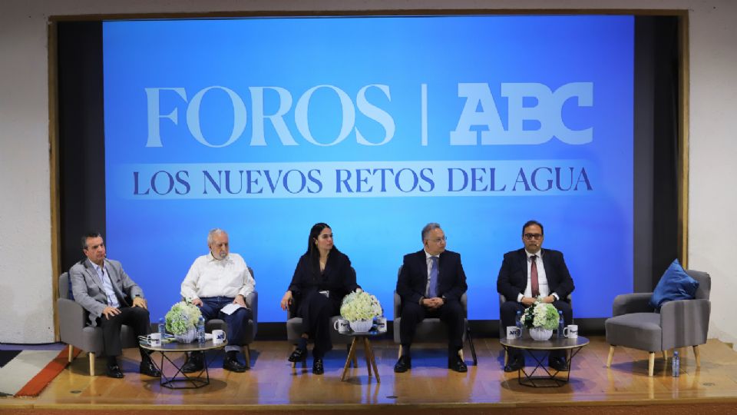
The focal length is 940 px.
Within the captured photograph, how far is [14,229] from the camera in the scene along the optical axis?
310 inches

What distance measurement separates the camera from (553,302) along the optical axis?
702 cm

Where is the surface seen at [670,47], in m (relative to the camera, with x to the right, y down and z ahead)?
(2.55, -1.35, 7.93)

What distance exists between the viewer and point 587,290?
8.05 meters

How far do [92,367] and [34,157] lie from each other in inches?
81.3

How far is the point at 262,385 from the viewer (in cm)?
646

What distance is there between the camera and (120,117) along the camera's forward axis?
26.1 ft

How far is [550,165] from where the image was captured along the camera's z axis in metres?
7.95

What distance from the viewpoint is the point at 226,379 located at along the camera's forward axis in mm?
6668

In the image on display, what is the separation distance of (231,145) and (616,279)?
3476 millimetres

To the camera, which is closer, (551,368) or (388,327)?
(551,368)

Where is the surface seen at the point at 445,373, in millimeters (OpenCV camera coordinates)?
(556, 1197, 6762)

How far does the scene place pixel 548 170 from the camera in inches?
313

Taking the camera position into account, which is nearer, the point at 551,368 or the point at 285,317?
the point at 551,368

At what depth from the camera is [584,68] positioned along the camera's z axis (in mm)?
7953

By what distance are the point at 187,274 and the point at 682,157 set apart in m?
4.17

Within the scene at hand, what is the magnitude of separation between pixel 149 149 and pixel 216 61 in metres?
0.94

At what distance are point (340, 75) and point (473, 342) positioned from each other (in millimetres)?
2509

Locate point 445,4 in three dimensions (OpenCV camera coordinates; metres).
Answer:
(0.64, -1.68, 7.79)

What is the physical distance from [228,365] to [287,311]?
0.60 m
